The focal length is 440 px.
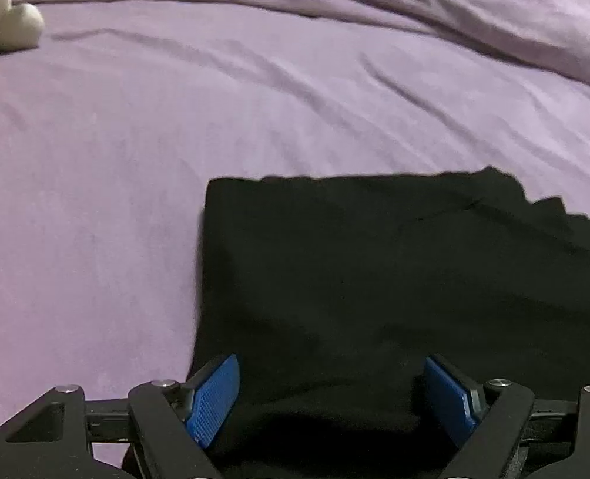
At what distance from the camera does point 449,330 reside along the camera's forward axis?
0.194 meters

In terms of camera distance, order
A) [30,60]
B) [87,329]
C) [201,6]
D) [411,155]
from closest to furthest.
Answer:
1. [87,329]
2. [411,155]
3. [30,60]
4. [201,6]

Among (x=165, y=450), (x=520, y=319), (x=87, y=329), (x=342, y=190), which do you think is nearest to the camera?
(x=165, y=450)

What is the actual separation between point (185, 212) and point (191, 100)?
0.476ft

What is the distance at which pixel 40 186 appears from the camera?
0.250 meters

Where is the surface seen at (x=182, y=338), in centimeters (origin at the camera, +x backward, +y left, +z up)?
(-19.3, 5.2, -4.5)

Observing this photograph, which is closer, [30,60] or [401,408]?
[401,408]

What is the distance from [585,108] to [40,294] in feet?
2.364

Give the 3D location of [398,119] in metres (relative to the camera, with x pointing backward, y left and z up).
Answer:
(-0.383, -0.092, 0.110)

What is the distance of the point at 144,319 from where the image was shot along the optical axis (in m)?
0.196

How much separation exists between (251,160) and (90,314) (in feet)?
0.516

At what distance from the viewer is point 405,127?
373 mm

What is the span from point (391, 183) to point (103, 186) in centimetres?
18.7

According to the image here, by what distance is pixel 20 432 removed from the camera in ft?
0.239

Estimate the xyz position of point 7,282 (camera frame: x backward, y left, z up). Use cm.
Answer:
(-19.4, 15.2, -2.1)

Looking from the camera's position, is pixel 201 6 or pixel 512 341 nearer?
pixel 512 341

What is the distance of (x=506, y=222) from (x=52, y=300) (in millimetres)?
279

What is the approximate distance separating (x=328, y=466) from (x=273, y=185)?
0.156 m

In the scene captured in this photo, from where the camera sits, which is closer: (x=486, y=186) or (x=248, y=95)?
(x=486, y=186)

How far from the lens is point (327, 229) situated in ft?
0.749

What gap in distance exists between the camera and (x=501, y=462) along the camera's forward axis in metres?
0.063

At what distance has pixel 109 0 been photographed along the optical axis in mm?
560

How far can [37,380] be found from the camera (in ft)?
0.530
